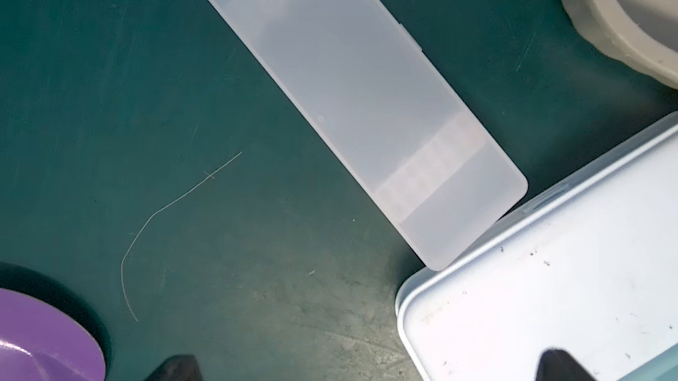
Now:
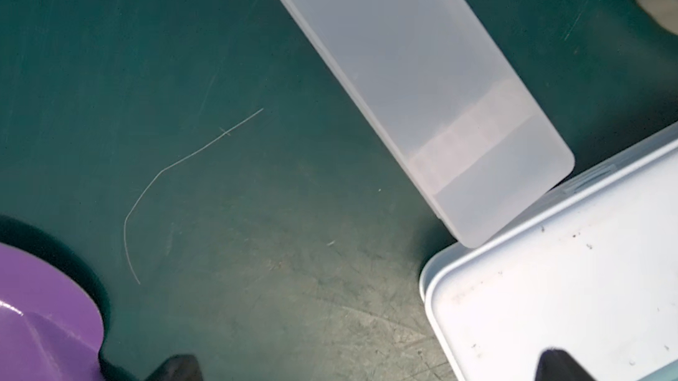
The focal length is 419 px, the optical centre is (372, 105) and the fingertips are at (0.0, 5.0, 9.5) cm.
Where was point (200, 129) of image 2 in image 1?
[186, 173]
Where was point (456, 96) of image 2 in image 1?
[415, 130]
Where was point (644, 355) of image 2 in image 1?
[607, 364]
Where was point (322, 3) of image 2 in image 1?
[288, 55]
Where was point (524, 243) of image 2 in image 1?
[485, 263]
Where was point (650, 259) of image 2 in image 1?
[605, 271]
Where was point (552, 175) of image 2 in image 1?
[506, 199]
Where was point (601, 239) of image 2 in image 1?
[557, 256]
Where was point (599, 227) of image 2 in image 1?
[555, 244]
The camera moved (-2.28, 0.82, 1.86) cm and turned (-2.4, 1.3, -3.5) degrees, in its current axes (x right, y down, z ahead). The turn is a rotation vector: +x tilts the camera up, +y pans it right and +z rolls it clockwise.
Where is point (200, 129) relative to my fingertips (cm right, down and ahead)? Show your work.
Match in image 1: (186, 173)
Lens distortion: small
With the camera's turn undone = (186, 173) rotated by (2.4, -1.3, 3.5) degrees = (172, 144)
Parallax in x = 172 - 200 = -28 px
Pixels from centre = 172 - 372 = -200 px
Depth = (focal length × move right - pixels from centre × move ahead) / parallax = (419 × (-2.28) - (-200) × 1.86) / (-28) = (-955.32 - (-372)) / (-28) = -583.32 / (-28) = 20.8 cm
Right of the camera = (x - centre x) × depth / focal length = (200 - 372) × 20.8 / 419 = -8.5 cm
Down from the camera = (y - centre y) × depth / focal length = (129 - 105) × 20.8 / 419 = 1.2 cm
From the fingertips = (right, down, depth) - fingertips = (-8.5, 1.2, 20.8) - (0.0, 5.0, 9.5) = (-8.5, -3.8, 11.3) cm
Between the fingers? no
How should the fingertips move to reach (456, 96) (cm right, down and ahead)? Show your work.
Match in image 1: (415, 130)
Lens distortion: small
With the camera's turn undone = (415, 130) rotated by (2.4, -1.3, 3.5) degrees = (404, 115)
Parallax in x = 404 - 456 = -52 px
Pixels from centre = 404 - 372 = 32 px
Depth = (focal length × move right - pixels from centre × move ahead) / parallax = (419 × (-2.28) - 32 × 1.86) / (-52) = (-955.32 - 59.52) / (-52) = -1014.84 / (-52) = 19.5 cm
Right of the camera = (x - centre x) × depth / focal length = (456 - 372) × 19.5 / 419 = 3.9 cm
Down from the camera = (y - centre y) × depth / focal length = (96 - 105) × 19.5 / 419 = -0.4 cm
From the fingertips = (right, down, depth) - fingertips = (3.9, -0.4, 19.5) - (0.0, 5.0, 9.5) = (3.9, -5.4, 10.0) cm
Between the fingers? no
